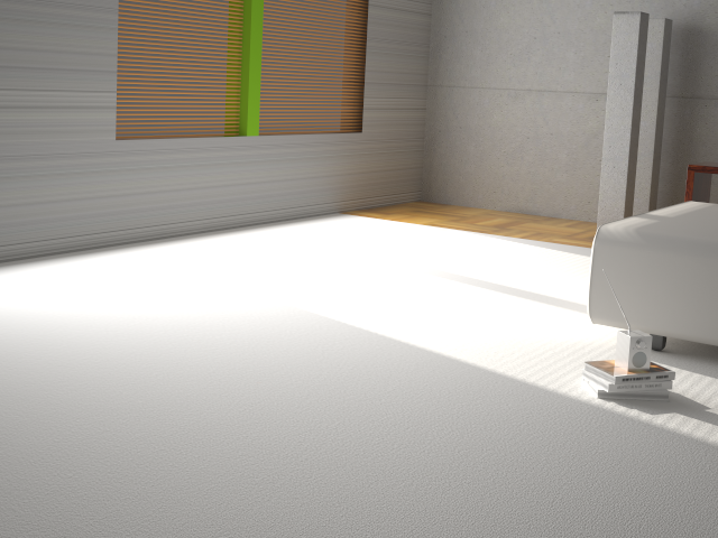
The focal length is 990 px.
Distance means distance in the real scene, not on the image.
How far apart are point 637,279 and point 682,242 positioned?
0.24 meters

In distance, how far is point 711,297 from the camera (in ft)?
13.5

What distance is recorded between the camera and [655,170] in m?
7.87

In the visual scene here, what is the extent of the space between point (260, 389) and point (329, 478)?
80 centimetres

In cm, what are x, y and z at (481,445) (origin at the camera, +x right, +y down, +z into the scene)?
(38, 54, 311)

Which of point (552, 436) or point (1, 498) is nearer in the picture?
point (1, 498)

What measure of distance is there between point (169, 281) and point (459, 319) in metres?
1.56

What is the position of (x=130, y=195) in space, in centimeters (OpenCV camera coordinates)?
(-145, -46, 622)

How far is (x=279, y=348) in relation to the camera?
408 cm

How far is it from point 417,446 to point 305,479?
44cm

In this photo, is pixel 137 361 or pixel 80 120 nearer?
pixel 137 361

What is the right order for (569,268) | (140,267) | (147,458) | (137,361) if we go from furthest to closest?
(569,268), (140,267), (137,361), (147,458)

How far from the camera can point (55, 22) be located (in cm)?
552

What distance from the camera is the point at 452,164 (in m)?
9.14

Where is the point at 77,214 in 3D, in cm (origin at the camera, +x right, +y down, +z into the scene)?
(-168, -33, 588)

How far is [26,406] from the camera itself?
323cm

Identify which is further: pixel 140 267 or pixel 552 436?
pixel 140 267

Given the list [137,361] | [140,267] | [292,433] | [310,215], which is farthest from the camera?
[310,215]

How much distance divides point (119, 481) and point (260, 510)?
41cm

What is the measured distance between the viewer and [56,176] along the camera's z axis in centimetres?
571

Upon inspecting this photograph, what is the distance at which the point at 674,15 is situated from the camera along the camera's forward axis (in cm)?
788

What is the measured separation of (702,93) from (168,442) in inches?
243

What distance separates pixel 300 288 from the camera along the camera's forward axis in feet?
17.2
